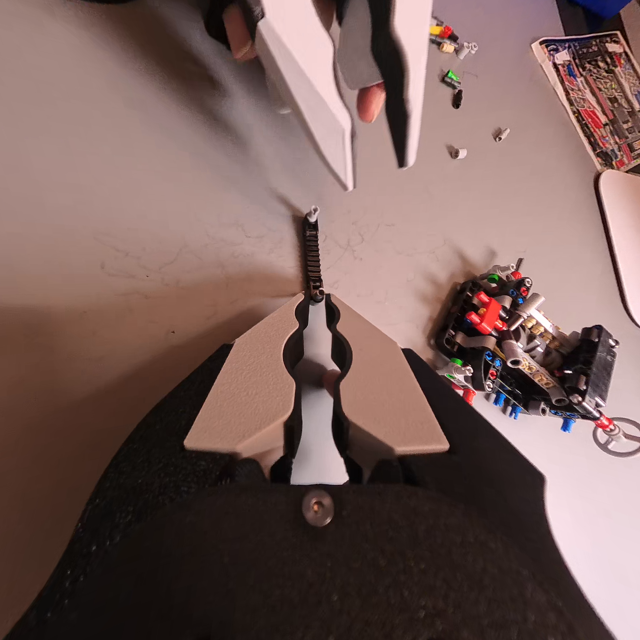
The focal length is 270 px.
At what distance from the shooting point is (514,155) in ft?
0.790

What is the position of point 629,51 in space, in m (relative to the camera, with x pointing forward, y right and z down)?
(0.347, 0.400, -0.346)

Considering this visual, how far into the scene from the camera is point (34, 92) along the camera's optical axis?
0.442ft

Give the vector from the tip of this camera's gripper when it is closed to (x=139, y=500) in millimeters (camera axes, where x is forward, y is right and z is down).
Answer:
(-99, -36, 51)

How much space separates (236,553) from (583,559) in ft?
0.892

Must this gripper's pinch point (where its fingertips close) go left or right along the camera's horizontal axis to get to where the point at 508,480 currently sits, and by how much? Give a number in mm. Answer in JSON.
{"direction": "right", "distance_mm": 40}

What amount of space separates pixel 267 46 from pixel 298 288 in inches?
3.98

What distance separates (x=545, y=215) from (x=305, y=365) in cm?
25.5

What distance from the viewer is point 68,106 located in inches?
5.45

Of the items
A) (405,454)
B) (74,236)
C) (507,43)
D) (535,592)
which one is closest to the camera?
(535,592)

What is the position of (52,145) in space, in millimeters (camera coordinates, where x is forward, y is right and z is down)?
(133, -133, -87)

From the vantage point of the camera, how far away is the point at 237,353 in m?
0.092

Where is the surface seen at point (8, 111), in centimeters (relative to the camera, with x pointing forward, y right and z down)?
(13.0, -15.1, -10.1)

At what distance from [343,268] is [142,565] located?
0.152 m

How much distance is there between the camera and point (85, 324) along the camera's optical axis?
0.409ft

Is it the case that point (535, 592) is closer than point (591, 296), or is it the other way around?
point (535, 592)

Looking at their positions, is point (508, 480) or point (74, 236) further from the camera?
point (74, 236)

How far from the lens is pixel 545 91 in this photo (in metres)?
0.274

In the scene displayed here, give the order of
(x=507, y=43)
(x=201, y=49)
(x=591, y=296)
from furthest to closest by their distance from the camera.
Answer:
(x=507, y=43) > (x=591, y=296) > (x=201, y=49)

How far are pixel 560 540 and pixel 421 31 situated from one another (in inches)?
11.91

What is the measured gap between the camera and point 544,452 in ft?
0.628

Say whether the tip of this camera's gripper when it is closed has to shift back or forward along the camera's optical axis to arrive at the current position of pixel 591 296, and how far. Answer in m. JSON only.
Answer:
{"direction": "forward", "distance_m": 0.085}

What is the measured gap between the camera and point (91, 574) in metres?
0.044

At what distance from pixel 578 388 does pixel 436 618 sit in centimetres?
16.3

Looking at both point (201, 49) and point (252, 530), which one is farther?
point (201, 49)

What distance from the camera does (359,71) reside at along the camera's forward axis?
139 millimetres

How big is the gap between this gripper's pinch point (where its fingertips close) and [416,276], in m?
0.076
